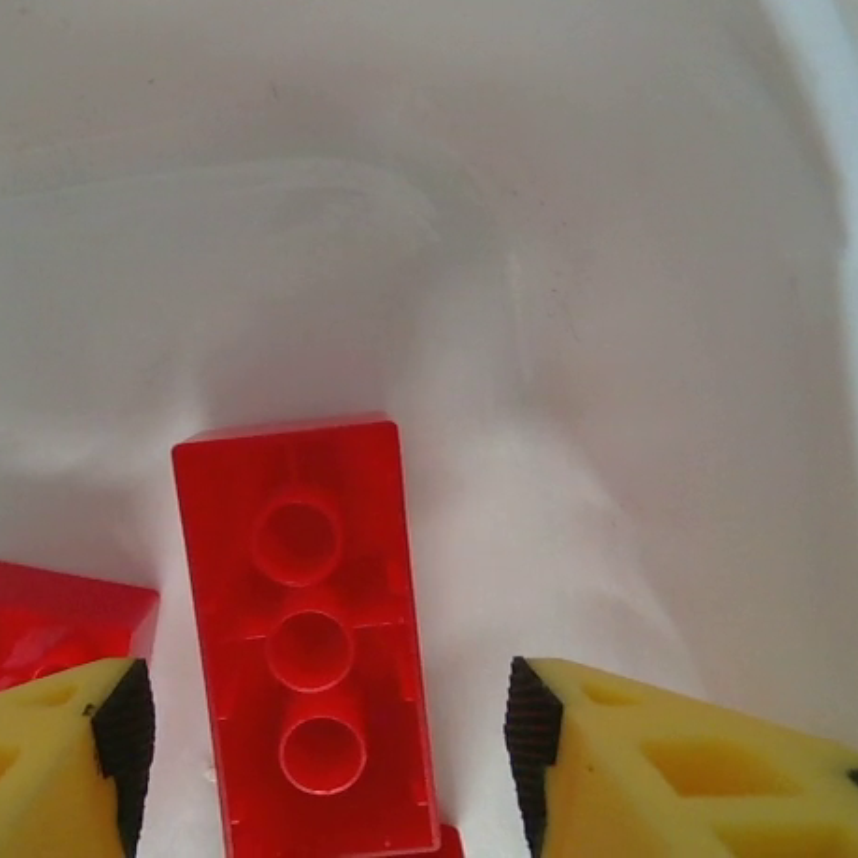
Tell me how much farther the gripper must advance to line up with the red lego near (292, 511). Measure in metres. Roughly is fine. That'd be 0.02 m.
